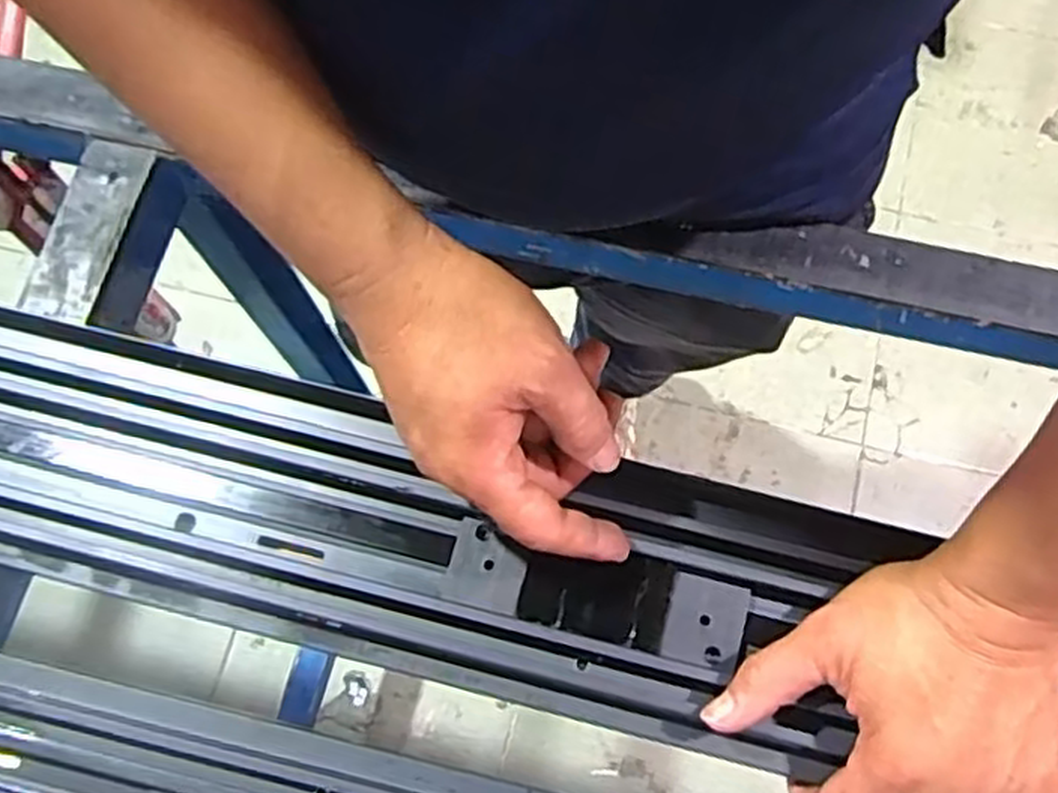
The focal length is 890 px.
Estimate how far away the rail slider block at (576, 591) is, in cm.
41.0
